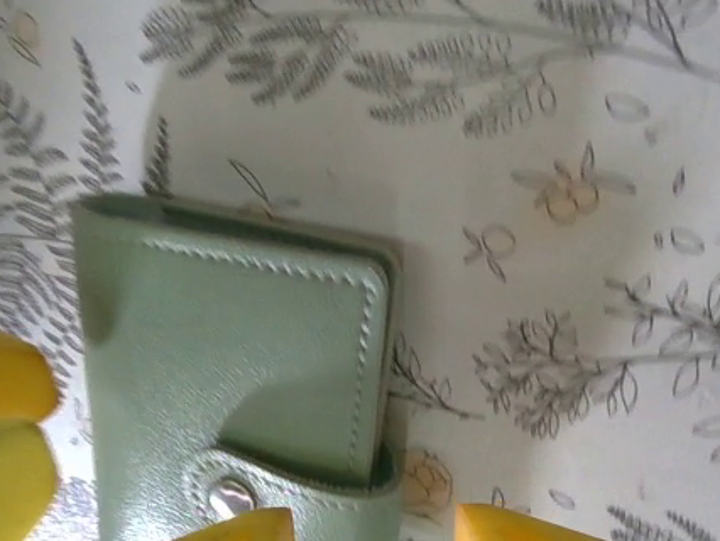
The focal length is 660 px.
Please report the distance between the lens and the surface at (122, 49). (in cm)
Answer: About 14.5 centimetres.
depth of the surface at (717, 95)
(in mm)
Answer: About 99 millimetres.
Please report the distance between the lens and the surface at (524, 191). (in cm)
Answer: About 11.5 centimetres.
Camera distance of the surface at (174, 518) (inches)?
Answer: About 5.8 inches.
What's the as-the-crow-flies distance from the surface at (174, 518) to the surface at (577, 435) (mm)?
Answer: About 89 millimetres.
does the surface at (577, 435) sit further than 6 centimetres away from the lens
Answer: Yes.
